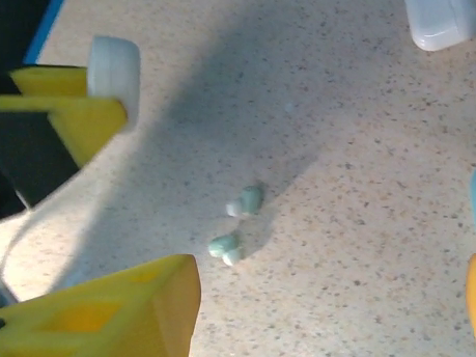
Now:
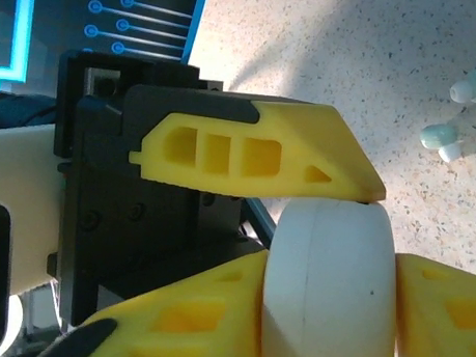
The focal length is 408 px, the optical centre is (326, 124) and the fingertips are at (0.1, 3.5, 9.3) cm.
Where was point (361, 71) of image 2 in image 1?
[162, 199]
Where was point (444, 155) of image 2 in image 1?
[227, 260]
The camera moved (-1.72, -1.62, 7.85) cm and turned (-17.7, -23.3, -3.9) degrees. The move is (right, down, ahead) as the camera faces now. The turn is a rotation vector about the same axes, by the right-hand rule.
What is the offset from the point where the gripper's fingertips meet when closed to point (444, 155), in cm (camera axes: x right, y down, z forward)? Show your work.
In image 1: (227, 260)
Lens distortion: small
Without the rotation = (227, 260) rotated by (17.7, 23.3, 3.9) degrees = (393, 126)
Shift in x = 393 - 444 = -51 px
Pixels from centre = 393 - 326 = 67 px
Depth = (focal length * move right - pixels from centre * move ahead) / shift = (408 * (-1.72) - 67 * 7.85) / (-51) = (-701.76 - 525.95) / (-51) = -1227.71 / (-51) = 24.1 cm
Right of the camera = (x - centre x) * depth / focal length = (444 - 326) * 24.1 / 408 = 7.0 cm
Down from the camera = (y - centre y) * depth / focal length = (155 - 124) * 24.1 / 408 = 1.8 cm
From the fingertips = (right, down, depth) - fingertips = (7.0, 1.8, 24.1) - (0.1, 3.5, 9.3) = (6.9, -1.7, 14.8) cm
Between the fingers? no
